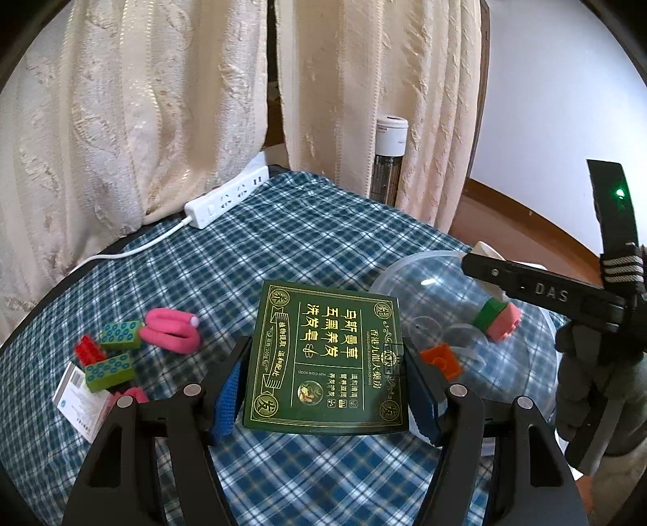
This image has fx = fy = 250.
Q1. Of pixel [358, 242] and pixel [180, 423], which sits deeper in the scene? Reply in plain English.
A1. Pixel [358, 242].

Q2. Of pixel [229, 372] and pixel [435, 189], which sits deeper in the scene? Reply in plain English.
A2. Pixel [435, 189].

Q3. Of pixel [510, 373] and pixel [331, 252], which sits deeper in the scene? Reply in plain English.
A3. Pixel [331, 252].

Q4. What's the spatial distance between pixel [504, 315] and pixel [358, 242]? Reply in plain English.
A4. It's about 8.0 inches.

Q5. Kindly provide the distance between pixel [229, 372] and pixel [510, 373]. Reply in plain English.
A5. approx 10.1 inches

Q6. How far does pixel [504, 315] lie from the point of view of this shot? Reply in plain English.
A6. About 8.0 inches from the camera.

